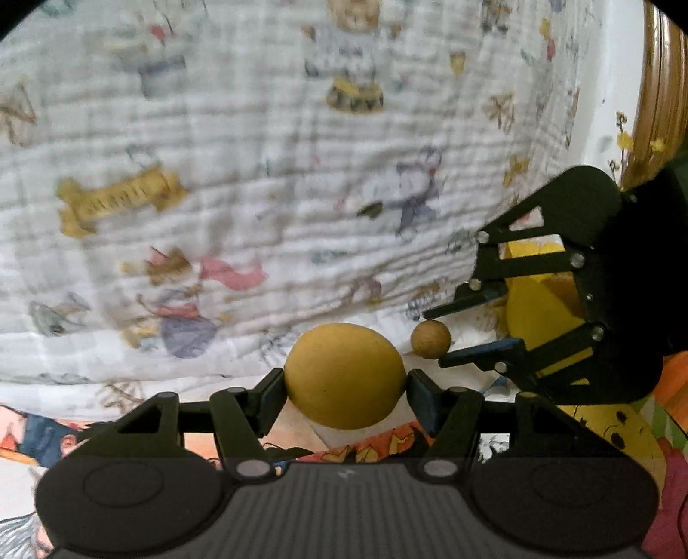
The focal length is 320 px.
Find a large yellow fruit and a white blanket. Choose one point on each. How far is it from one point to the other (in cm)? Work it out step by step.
Large yellow fruit: pixel (344, 376), depth ≈ 13.4 cm
White blanket: pixel (267, 142), depth ≈ 14.6 cm
Offset in the image plane ≈ 12.0 cm
Depth offset = 14.6 - 13.4 = 1.2 cm
Distance = sqrt(offset in the image plane^2 + depth offset^2) = sqrt(12.0^2 + 1.2^2) = 12.1 cm
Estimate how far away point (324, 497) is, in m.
0.050
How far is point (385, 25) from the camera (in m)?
0.130
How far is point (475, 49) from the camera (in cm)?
15.8
